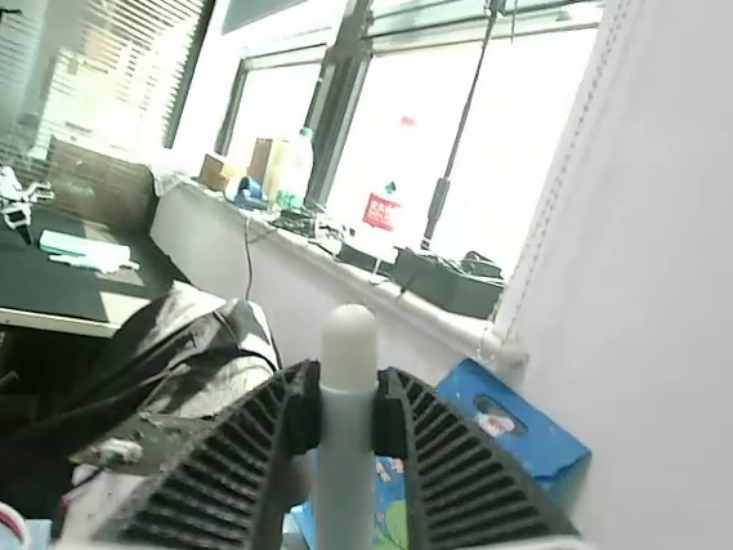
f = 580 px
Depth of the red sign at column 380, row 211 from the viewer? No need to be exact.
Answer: I'd say 36 inches.
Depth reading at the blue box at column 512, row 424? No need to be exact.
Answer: Looks like 22 inches.
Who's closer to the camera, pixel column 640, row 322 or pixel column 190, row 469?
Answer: Pixel column 190, row 469, I think.
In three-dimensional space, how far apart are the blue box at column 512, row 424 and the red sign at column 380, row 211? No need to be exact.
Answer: It comes to 17 inches.
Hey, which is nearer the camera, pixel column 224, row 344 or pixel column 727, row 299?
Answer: Pixel column 727, row 299, it seems.
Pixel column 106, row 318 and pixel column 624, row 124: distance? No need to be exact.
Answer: I'd say 34 inches.
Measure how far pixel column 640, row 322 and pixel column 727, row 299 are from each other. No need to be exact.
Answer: Roughly 3 inches in a straight line.
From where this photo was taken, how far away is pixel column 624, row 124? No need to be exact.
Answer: It's 22 inches away.
